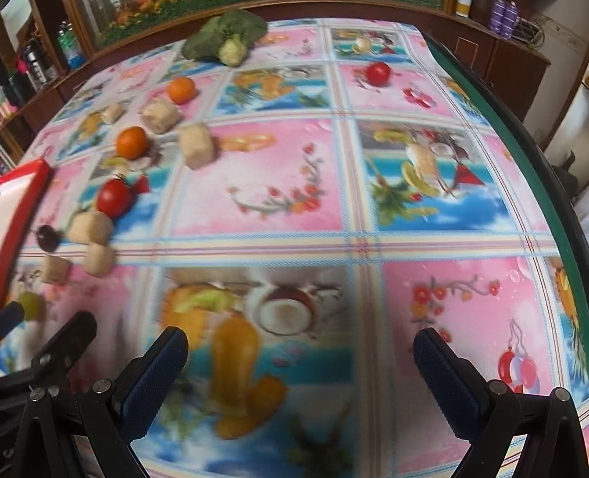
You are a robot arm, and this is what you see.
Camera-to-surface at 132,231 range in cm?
The surface at 132,231 sits about 18.4 cm away.
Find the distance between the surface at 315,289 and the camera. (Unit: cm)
Maybe 15.1 cm.
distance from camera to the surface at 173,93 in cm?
Depth: 26.0 cm.
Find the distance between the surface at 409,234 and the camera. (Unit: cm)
The surface at 409,234 sits about 16.5 cm away.
